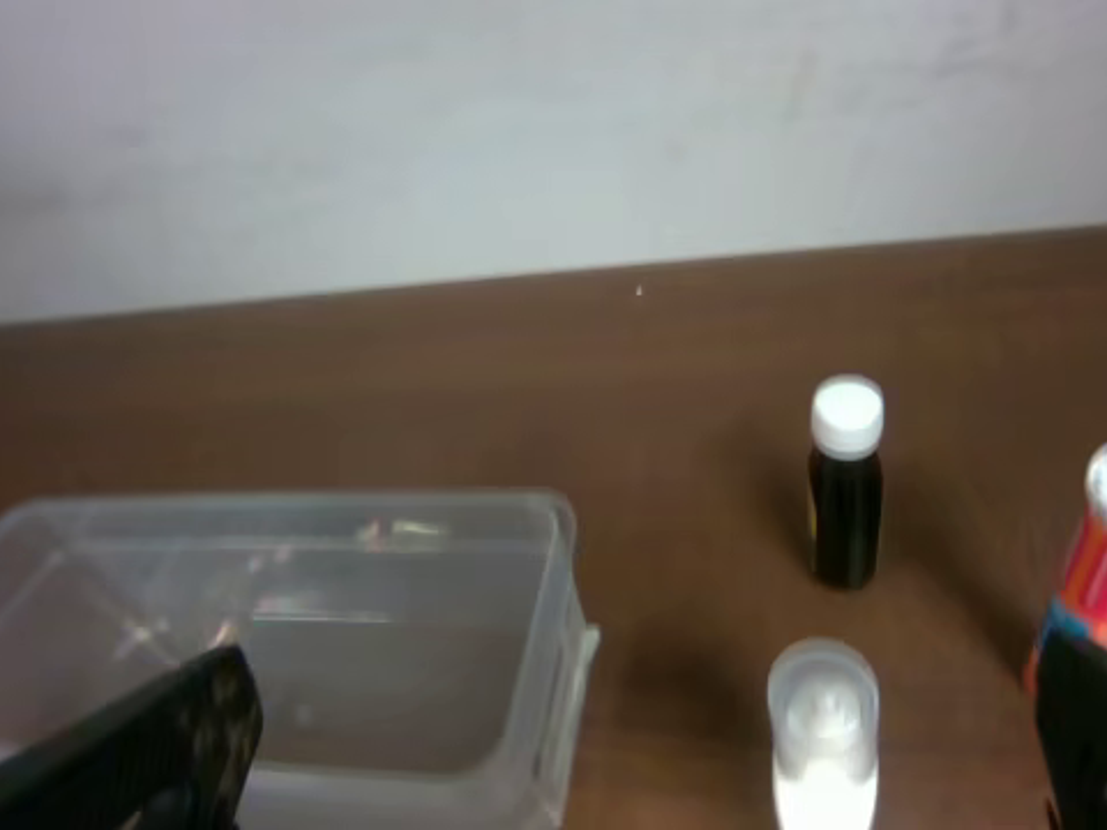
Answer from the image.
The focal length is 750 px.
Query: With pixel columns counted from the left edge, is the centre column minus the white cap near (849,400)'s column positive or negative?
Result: Negative.
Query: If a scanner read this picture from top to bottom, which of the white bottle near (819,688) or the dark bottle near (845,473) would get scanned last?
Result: The white bottle.
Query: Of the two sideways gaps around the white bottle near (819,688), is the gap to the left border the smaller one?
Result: No.
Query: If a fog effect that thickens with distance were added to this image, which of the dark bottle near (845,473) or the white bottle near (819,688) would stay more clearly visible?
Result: The white bottle.
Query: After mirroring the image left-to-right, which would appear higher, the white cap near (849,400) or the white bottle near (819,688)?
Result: The white cap.
